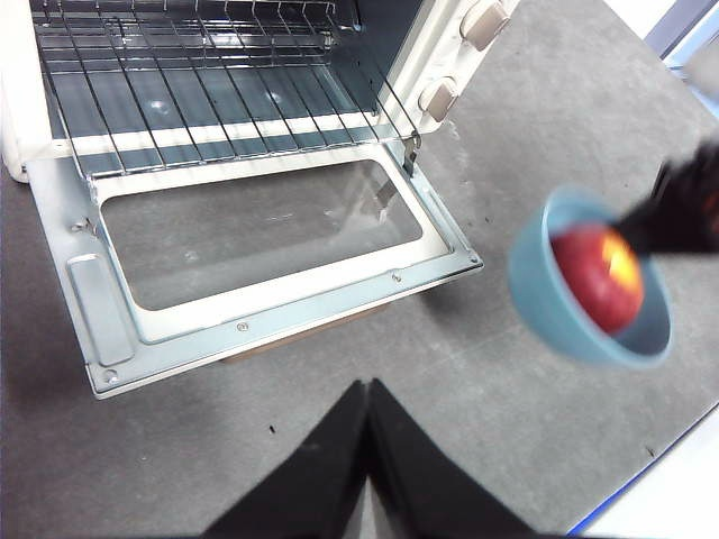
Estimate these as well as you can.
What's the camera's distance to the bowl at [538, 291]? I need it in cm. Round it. 33
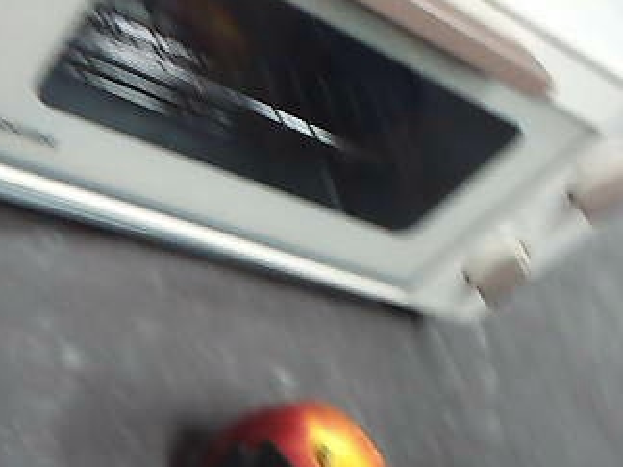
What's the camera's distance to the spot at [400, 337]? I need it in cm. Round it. 56
